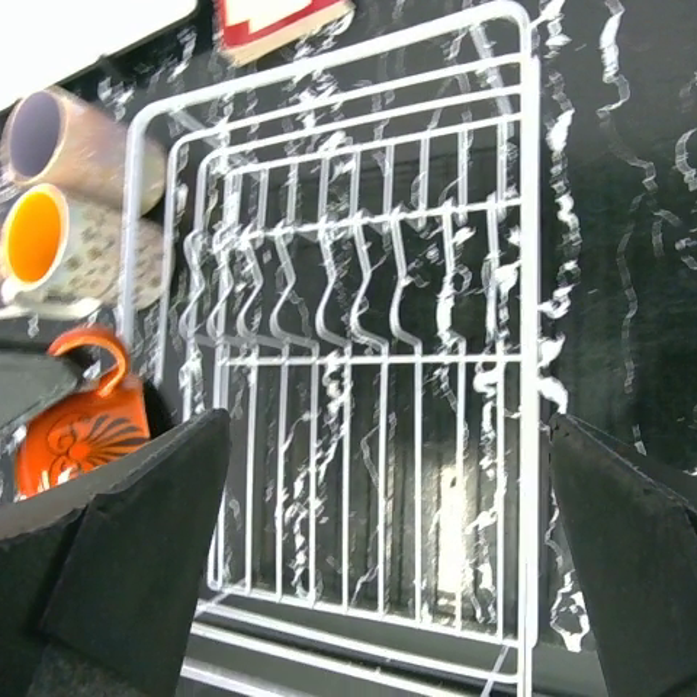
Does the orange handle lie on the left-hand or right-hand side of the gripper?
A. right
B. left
B
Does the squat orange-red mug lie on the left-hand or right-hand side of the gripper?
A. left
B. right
A
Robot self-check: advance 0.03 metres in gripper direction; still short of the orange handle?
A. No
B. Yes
B
